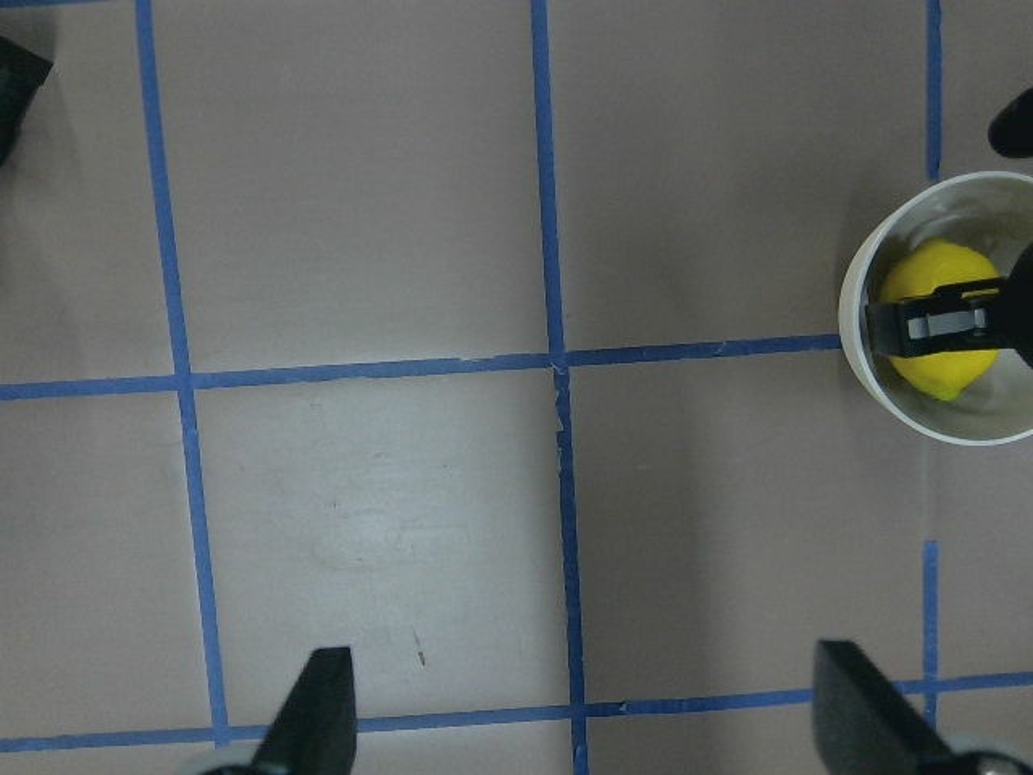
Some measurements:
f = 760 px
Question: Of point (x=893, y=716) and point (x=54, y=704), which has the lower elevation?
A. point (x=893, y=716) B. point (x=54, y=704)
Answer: B. point (x=54, y=704)

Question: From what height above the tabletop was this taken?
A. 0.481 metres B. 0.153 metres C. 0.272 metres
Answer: A. 0.481 metres

